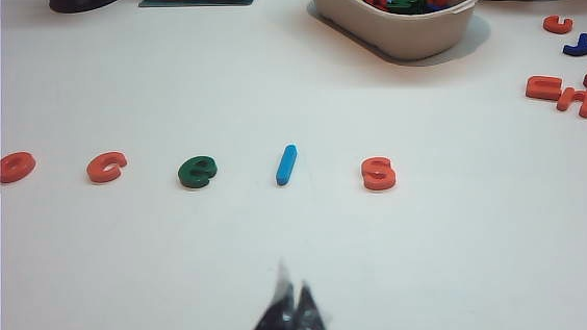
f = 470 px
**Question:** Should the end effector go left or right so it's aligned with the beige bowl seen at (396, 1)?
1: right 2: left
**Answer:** 1

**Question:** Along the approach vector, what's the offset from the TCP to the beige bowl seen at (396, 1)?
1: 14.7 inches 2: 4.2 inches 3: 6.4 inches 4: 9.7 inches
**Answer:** 1

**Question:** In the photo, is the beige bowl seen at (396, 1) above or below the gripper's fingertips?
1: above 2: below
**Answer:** 1

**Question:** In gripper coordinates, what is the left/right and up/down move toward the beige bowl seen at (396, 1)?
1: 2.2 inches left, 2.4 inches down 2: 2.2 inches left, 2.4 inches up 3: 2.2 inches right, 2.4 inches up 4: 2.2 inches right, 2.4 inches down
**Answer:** 4

